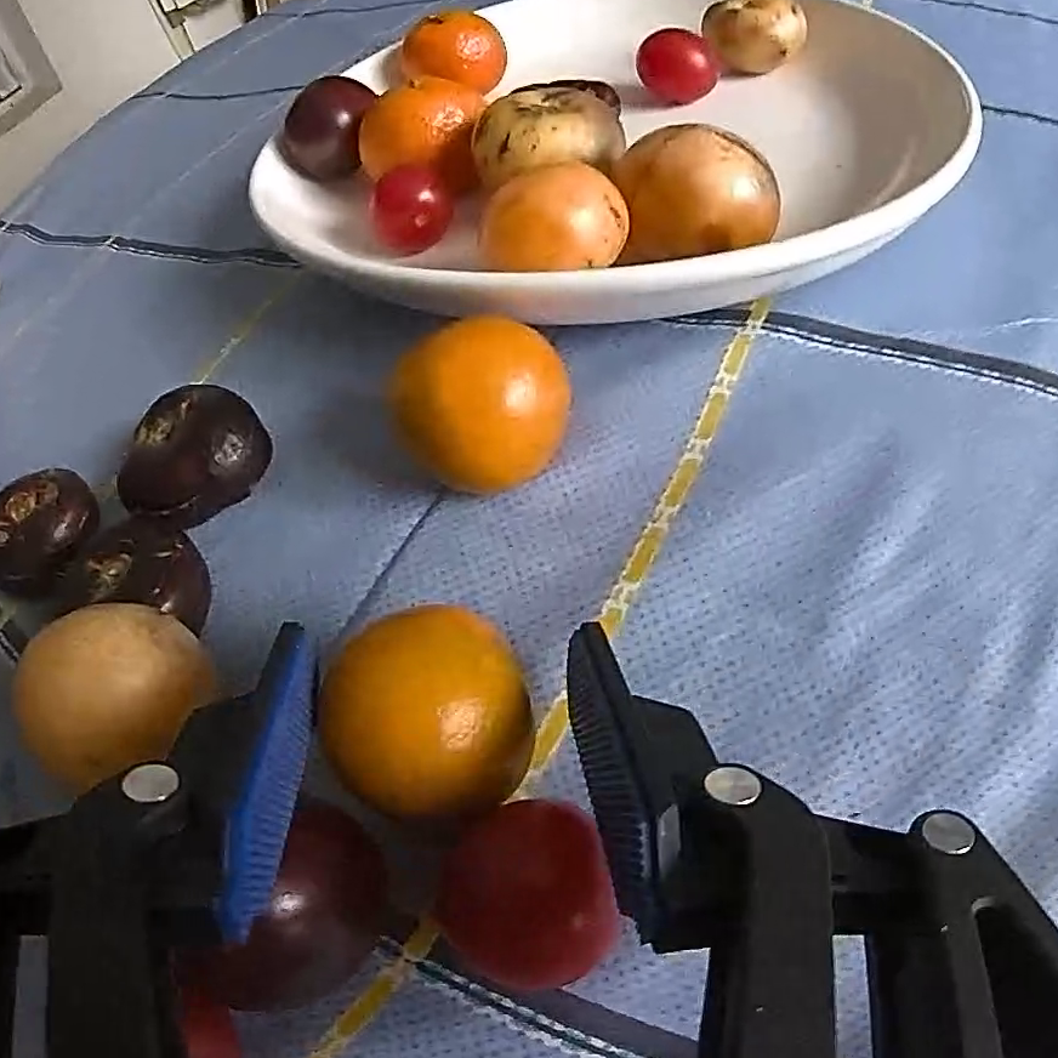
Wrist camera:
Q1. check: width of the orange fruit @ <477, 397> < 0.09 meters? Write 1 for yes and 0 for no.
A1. 1

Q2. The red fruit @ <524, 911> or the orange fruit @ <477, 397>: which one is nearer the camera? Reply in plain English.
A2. When the red fruit @ <524, 911> and the orange fruit @ <477, 397> are compared by distance to the camera, the closer is the red fruit.

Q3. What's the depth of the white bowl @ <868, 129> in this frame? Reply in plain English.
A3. The depth of the white bowl @ <868, 129> is 0.215 meters.

